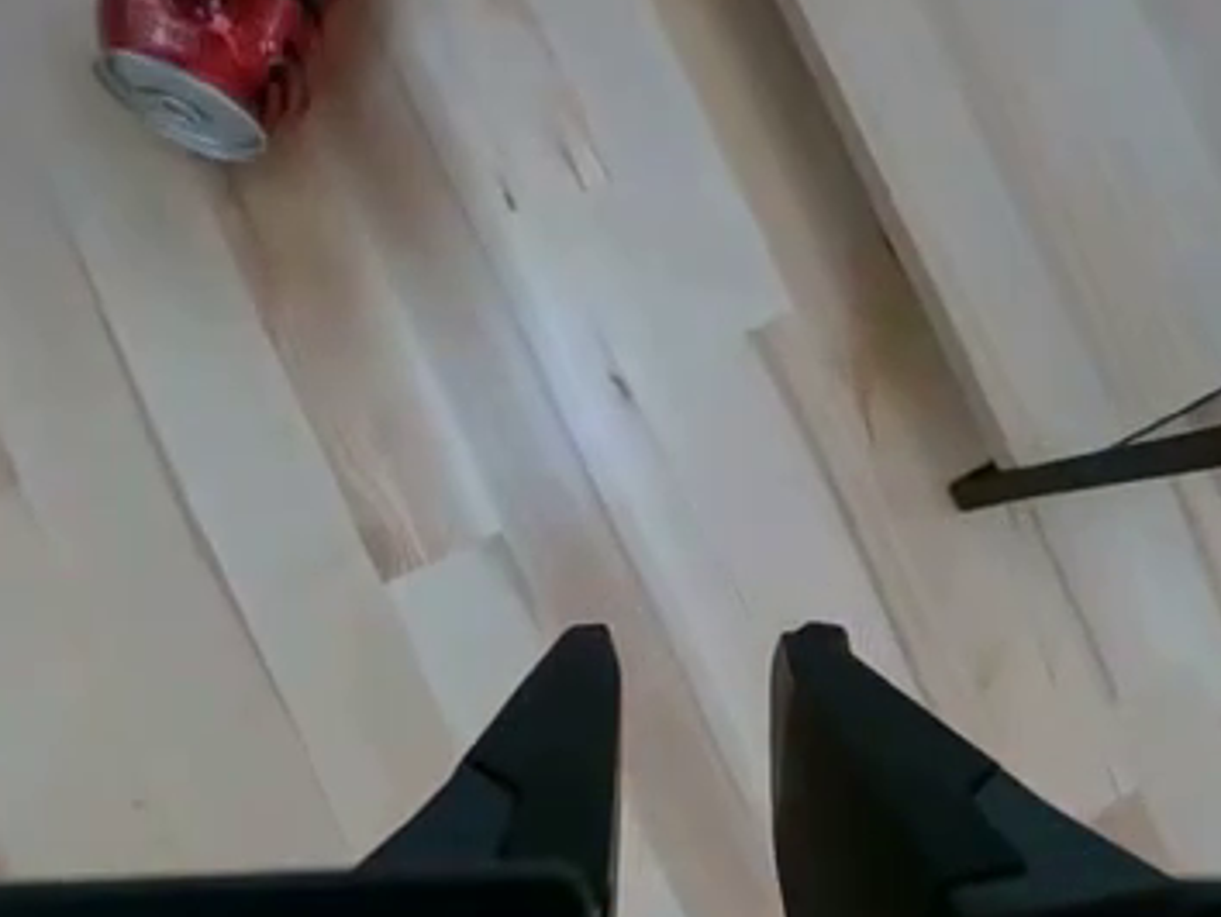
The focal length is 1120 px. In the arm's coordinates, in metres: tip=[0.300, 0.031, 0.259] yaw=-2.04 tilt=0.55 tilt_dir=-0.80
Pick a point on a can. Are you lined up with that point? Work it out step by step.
Can: at (208, 29)
Spot straight below the gripper: (474, 666)
Offset right in the picture ≈ -0.083 m
Offset up in the picture ≈ 0.171 m
Picture right, in the arm's axes = (cos(yaw), sin(yaw)) = (cos(-2.04), sin(-2.04)) = (-0.452, -0.892)
Picture up, in the arm's axes = (-sin(yaw), cos(yaw)) = (0.892, -0.452)
Move = offset right * picture right + offset up * picture up = -0.083 * (-0.452, -0.892) + 0.171 * (0.892, -0.452) = (0.190, -0.003) m
Goal = tip + move = (0.300, 0.031) + (0.190, -0.003) = (0.490, 0.028) m
Distance to move = sqrt(0.190^2 + (-0.003)^2) = 0.190 m
Lined up (within 0.02 m)? 0.190 >= 0.02, so no
